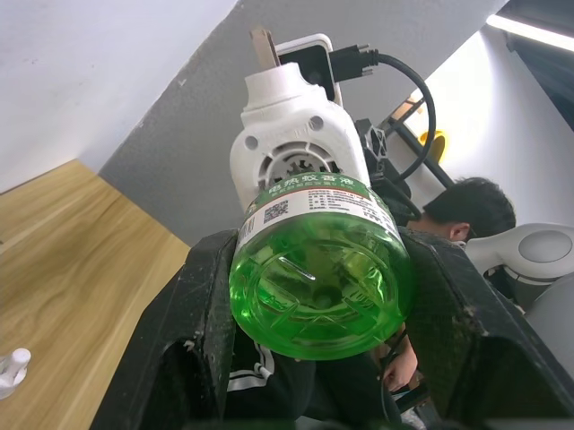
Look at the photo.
Question: i need the depth for point <290, 337>
Answer: 9.0 cm.

Question: need distance point <354, 307> to point <154, 279>
Answer: 46.3 cm.

Question: depth from camera for point <332, 331>
Answer: 9.0 cm.

Question: Point <213, 69> vs point <355, 68>: is the first one nearer the camera? Return a boolean.
Answer: False

Question: Is point <354, 307> nearer the camera than point <202, 318> is? Return a boolean.
Answer: False

Question: Estimate, in the real 3D scene, the distance from point <355, 68> to point <332, 331>.
Answer: 16.4 cm.

Question: How much is the distance from point <213, 69> to point <202, 318>?
Answer: 68.3 cm.

